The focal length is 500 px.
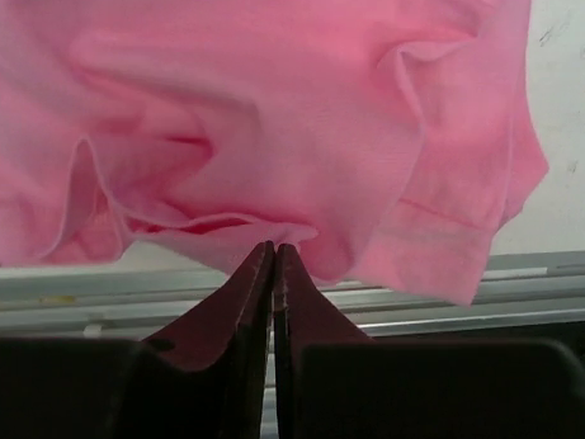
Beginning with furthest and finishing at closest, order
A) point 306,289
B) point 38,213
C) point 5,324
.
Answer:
point 5,324, point 38,213, point 306,289

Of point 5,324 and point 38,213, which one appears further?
point 5,324

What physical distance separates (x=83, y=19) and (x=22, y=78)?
0.096ft

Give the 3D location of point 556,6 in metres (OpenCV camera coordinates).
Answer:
(0.102, -0.082, 0.187)

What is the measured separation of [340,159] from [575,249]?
0.513 feet

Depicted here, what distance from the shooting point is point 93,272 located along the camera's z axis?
0.783ft

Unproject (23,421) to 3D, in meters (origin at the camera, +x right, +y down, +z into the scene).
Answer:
(-0.017, 0.013, 0.032)

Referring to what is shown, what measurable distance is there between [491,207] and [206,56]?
0.403 feet

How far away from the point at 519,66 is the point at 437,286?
0.10m

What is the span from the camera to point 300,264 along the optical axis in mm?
128

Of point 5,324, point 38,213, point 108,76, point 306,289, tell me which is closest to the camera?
point 306,289

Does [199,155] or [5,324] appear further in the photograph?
[5,324]

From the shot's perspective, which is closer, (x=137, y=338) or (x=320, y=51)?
(x=320, y=51)

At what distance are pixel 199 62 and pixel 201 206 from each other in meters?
0.05

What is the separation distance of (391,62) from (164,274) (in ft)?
0.48

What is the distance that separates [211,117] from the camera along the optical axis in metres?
0.18

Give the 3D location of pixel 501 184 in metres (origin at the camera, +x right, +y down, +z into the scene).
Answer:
(0.083, -0.014, 0.195)

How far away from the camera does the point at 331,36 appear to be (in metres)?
0.18

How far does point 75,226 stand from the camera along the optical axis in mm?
197

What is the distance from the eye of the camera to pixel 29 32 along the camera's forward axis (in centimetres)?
15.9

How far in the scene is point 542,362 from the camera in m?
0.04

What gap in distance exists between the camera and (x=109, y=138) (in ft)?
0.60

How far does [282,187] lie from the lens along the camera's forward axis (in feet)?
0.60
